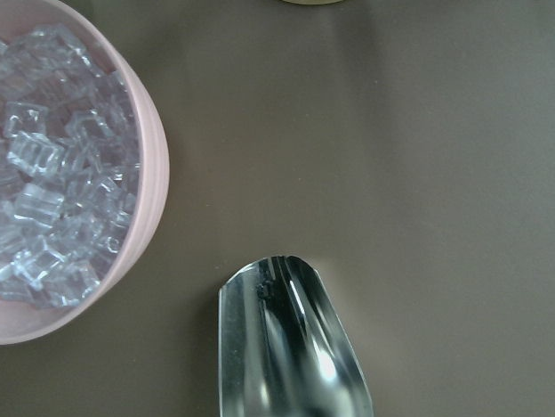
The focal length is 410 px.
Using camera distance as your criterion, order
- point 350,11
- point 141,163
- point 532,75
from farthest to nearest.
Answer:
point 350,11 > point 532,75 > point 141,163

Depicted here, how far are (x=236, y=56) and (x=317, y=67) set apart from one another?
0.061m

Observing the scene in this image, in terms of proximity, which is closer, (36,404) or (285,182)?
(285,182)

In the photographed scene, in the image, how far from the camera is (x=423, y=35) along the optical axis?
0.900 feet

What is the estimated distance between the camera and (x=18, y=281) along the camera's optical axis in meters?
0.268

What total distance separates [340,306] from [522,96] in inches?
7.16

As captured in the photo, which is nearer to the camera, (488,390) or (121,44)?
(488,390)

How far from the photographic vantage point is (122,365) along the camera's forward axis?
1.087 ft

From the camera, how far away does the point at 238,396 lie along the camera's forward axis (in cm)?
27.9

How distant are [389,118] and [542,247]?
0.128 m

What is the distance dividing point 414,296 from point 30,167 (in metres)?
0.276

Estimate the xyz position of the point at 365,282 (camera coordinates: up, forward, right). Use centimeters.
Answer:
(-5.1, 28.7, 6.2)

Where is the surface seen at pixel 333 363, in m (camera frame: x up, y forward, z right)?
(-0.102, 0.271, 0.037)

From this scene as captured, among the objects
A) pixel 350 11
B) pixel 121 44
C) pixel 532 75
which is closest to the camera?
pixel 532 75

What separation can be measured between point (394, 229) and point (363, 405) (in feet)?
0.387

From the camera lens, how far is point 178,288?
31.9cm

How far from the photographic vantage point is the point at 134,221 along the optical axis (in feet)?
0.704

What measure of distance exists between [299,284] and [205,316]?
0.279 feet

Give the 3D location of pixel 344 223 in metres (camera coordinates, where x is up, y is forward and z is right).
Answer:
(-0.010, 0.289, 0.047)

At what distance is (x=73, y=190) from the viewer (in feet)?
0.889

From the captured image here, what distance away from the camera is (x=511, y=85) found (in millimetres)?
263

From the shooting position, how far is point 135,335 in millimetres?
328

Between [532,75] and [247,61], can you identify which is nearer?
[532,75]
